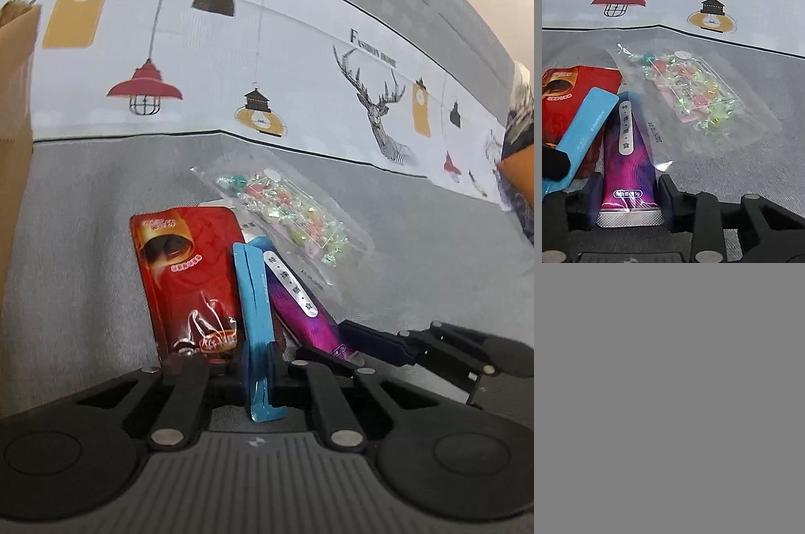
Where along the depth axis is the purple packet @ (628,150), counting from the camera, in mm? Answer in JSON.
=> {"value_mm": 154}
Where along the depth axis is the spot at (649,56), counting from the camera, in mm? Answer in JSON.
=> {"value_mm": 262}
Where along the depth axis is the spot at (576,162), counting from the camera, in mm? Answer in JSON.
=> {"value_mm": 153}
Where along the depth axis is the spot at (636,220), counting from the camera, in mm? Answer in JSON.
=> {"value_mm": 127}
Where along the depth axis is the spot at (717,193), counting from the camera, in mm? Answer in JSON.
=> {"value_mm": 165}
